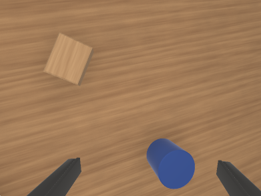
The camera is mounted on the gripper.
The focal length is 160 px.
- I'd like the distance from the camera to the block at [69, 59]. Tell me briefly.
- Approximately 170 millimetres.
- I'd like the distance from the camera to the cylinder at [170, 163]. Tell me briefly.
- Approximately 156 millimetres.
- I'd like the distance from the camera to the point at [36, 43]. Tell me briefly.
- Approximately 185 millimetres.
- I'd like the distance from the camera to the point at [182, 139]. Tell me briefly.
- Approximately 211 millimetres.
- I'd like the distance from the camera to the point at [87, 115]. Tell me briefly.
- Approximately 193 millimetres.
